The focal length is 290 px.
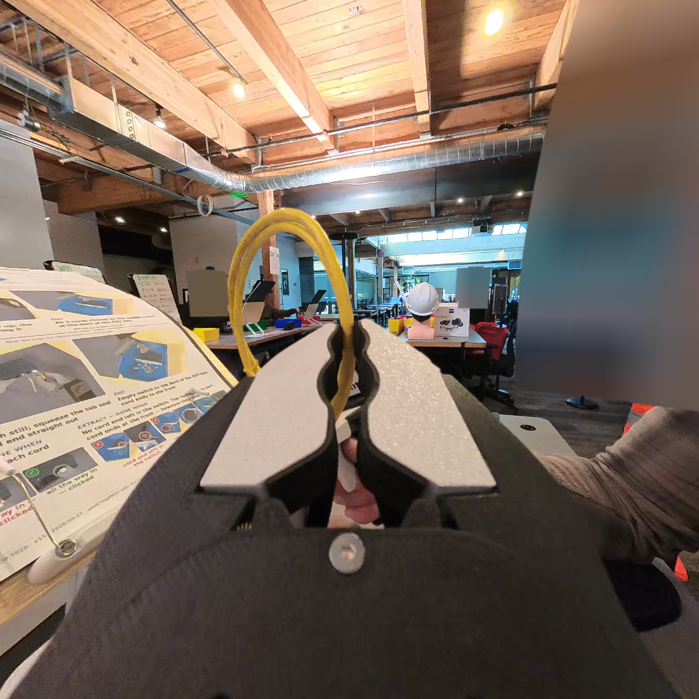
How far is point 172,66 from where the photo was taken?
2.991 m

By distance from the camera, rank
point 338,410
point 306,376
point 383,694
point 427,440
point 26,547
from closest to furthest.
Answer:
point 383,694
point 427,440
point 306,376
point 338,410
point 26,547

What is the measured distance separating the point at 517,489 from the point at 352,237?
4253 mm

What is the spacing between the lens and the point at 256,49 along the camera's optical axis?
7.830ft

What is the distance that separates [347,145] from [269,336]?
123.01 inches

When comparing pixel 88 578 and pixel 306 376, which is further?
pixel 306 376

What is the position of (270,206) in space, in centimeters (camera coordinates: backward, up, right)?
(-461.7, 224.4, -124.1)

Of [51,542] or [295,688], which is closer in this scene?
[295,688]

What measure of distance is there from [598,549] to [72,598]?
558mm

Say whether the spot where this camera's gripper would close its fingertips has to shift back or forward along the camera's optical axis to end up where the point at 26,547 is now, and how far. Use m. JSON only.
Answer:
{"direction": "forward", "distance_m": 0.058}

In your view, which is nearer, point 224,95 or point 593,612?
point 593,612

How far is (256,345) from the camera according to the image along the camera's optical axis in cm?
273.3

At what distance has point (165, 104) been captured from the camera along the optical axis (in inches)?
117.43

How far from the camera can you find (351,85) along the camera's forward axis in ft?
10.920

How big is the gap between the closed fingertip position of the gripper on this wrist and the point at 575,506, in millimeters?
388

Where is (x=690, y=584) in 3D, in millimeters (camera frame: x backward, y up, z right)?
(-1138, -912, 1322)

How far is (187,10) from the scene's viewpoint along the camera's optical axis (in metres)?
2.422

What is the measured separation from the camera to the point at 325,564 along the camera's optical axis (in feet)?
0.157

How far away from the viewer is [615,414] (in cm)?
261.6

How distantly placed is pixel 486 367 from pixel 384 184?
10.596ft

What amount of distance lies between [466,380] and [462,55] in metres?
3.318

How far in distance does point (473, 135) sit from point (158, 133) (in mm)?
3515

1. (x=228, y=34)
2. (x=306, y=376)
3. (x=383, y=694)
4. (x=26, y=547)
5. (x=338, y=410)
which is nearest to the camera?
(x=383, y=694)

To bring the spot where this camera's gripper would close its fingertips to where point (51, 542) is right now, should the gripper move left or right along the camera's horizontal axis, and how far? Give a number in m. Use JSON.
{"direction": "left", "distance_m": 0.213}

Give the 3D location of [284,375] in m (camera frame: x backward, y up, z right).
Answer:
(-0.094, -0.008, -0.021)

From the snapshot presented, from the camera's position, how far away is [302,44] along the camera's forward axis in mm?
2773

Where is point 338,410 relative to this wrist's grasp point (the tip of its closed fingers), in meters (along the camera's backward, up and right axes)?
(-0.001, -0.040, -0.006)
